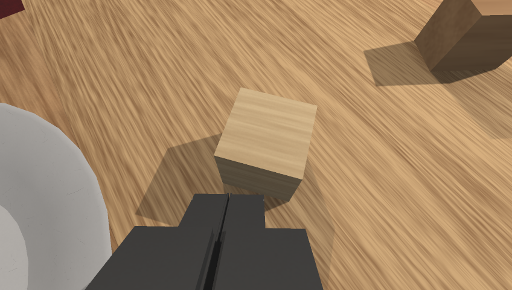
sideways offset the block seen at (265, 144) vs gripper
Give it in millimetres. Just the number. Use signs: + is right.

14

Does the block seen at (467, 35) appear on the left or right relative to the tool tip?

right

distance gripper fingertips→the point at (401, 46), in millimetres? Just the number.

182

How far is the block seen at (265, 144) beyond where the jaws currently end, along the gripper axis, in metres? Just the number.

0.017

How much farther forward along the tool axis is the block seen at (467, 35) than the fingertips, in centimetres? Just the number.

8.0

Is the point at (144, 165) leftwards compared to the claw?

Yes

